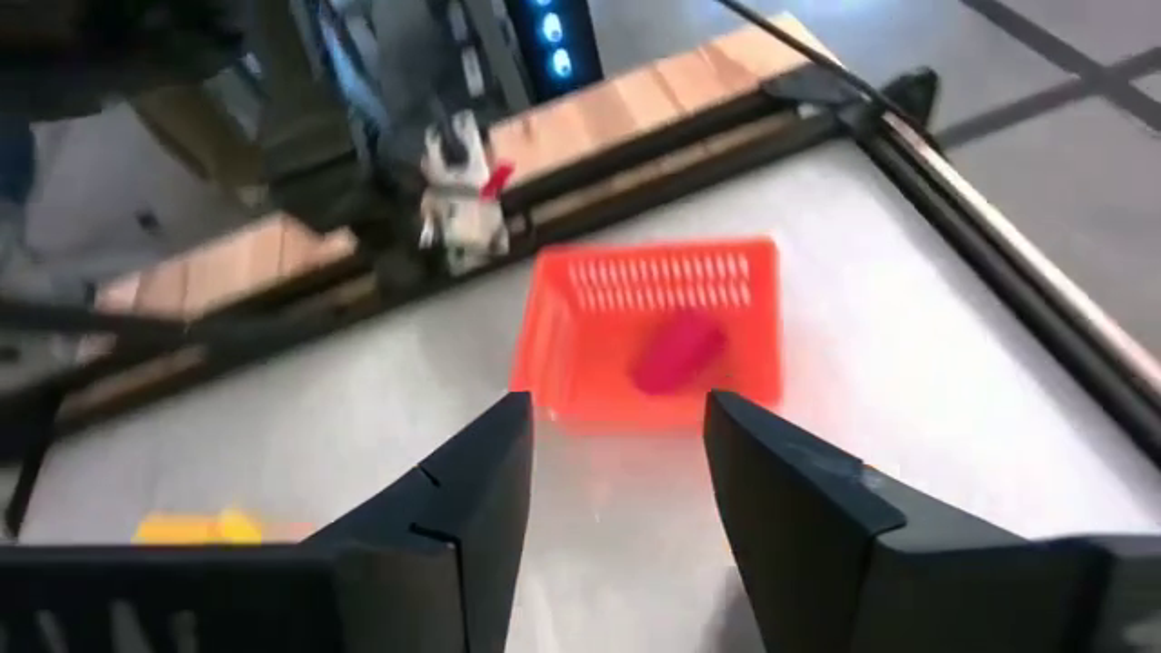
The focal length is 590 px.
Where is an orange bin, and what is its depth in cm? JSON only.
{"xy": [610, 291], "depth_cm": 39.9}
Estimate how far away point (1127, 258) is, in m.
1.217
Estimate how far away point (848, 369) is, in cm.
35.5
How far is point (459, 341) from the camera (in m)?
0.447
